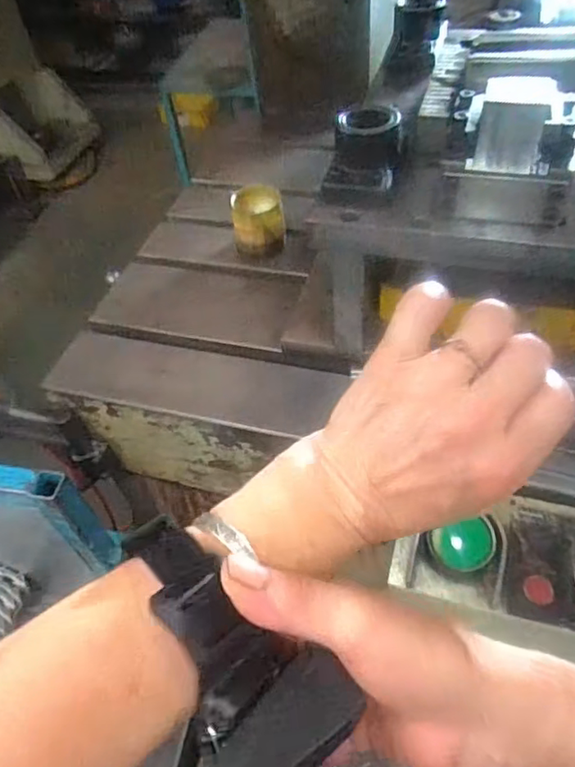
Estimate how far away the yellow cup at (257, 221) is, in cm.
98.0
